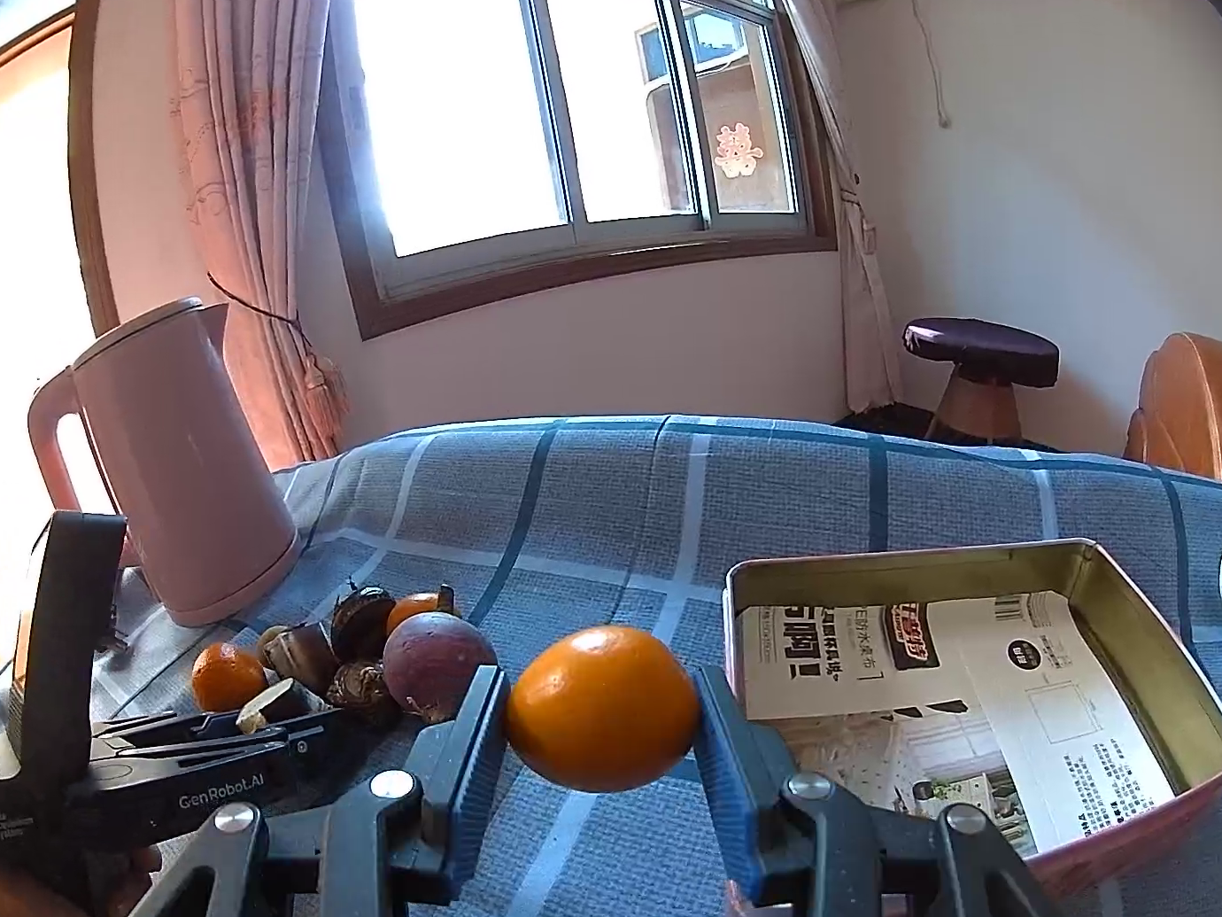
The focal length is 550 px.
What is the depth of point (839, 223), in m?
1.771
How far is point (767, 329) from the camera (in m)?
1.736
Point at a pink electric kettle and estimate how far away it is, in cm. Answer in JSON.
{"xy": [182, 468], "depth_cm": 29.8}
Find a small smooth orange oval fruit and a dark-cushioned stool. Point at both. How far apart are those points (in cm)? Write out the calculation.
Small smooth orange oval fruit: at (600, 715), depth: about 10.0 cm
Dark-cushioned stool: at (989, 355), depth: about 133.0 cm
Offset in the image plane: about 140.8 cm
Depth offset = 133.0 - 10.0 = 123.0 cm
Total distance = sqrt(offset in the image plane^2 + depth offset^2) = sqrt(140.8^2 + 123.0^2) = 187.0 cm
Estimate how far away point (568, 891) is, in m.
0.154
